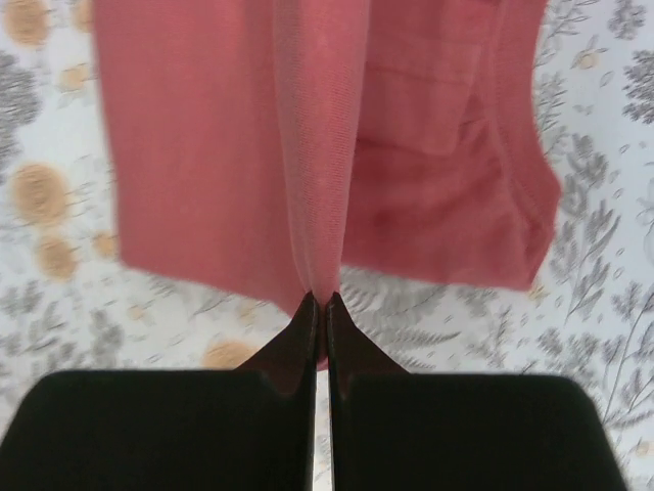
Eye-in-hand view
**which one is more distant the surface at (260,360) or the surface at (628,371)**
The surface at (628,371).

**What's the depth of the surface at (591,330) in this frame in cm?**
24 centimeters.

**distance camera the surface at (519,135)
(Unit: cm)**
22 centimeters.

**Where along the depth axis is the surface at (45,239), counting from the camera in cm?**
27 centimeters.

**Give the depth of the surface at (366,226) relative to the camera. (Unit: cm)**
24 centimeters.

